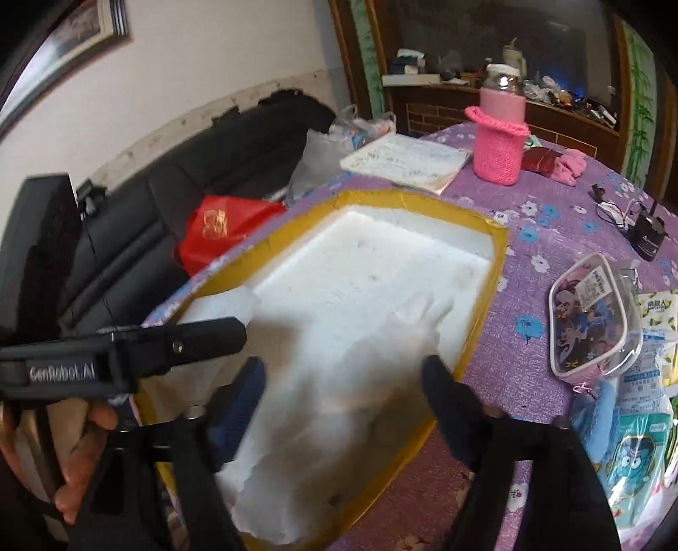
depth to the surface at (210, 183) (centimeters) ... 87.9
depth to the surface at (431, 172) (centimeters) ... 33.8
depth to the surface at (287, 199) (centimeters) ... 91.4
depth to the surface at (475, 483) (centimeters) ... 4.4
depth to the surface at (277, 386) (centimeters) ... 16.8
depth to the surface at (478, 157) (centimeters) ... 30.9
